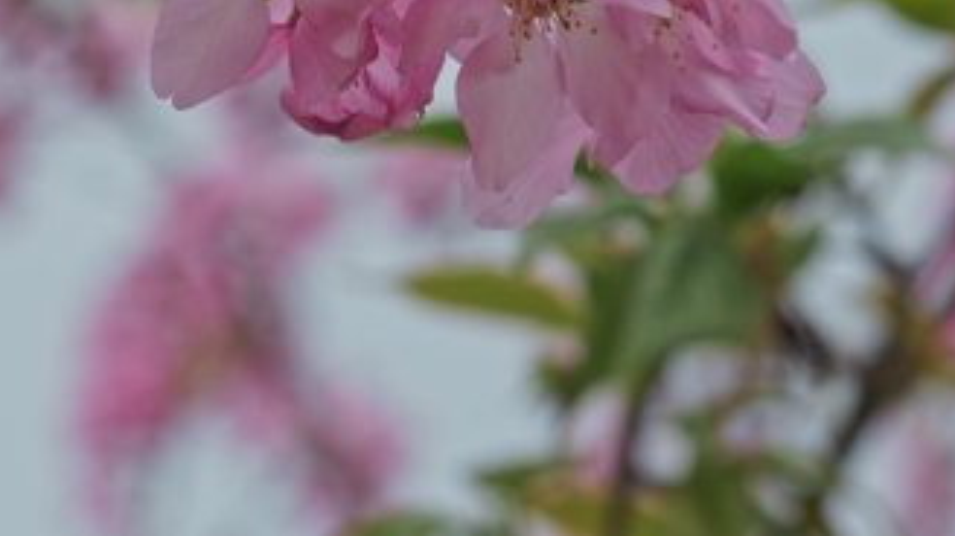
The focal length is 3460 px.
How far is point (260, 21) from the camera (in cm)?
34.9
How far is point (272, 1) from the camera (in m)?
0.350
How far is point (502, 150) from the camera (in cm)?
35.2
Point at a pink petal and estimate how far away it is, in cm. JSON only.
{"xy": [516, 129], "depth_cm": 35.3}
